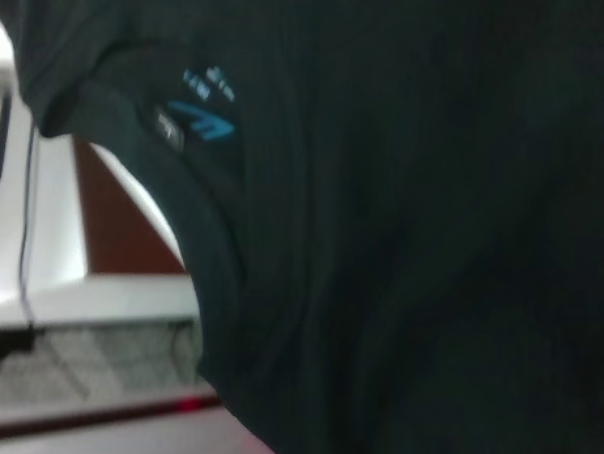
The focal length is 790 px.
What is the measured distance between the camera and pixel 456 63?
0.24m

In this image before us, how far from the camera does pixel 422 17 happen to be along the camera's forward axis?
0.25 meters

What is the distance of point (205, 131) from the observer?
300mm

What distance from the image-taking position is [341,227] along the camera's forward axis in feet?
0.81

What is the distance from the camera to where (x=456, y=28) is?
0.25 m

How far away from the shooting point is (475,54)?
24.2 centimetres
